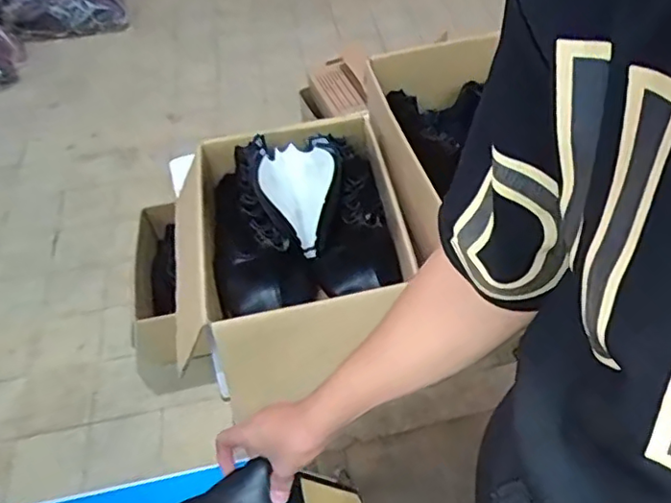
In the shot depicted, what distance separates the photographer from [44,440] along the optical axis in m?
1.782

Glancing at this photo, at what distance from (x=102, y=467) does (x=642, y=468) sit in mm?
1797

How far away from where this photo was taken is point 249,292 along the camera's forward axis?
0.959 meters

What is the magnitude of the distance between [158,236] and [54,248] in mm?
458

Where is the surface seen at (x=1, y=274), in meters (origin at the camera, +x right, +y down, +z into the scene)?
(-1.079, 0.072, 2.089)

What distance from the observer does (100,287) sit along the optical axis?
211.0cm

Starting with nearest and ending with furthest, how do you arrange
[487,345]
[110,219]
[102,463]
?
1. [487,345]
2. [102,463]
3. [110,219]

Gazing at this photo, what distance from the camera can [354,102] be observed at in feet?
6.430

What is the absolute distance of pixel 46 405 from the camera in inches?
77.49

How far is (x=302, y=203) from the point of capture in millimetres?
987

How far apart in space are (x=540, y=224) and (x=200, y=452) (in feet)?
5.480

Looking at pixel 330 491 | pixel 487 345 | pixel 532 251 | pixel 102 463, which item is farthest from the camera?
pixel 102 463

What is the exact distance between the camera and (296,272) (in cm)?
97.5

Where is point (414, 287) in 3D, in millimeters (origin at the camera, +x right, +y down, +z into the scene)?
(66, 30, 496)

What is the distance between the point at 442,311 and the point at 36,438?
1.668 m

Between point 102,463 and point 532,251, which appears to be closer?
point 532,251

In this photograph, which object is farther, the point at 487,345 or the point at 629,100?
the point at 487,345

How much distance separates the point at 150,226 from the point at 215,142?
0.947m

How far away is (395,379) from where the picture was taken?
51.0 centimetres

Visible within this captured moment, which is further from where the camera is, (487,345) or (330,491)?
(330,491)

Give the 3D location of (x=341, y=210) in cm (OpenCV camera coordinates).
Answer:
(1.1, -6.5, 96.2)

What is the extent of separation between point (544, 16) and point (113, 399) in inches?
69.86

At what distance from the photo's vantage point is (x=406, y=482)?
4.497 feet
